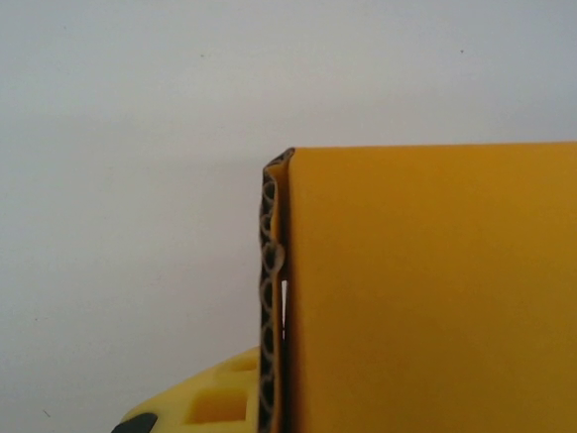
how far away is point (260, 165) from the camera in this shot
around 23.7 cm
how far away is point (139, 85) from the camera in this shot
around 26.7 cm
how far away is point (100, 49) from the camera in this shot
around 28.5 cm
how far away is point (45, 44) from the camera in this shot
around 28.4 cm
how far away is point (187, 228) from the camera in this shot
around 21.2 cm
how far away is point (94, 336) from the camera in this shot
around 17.9 cm
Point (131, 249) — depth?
around 20.3 cm
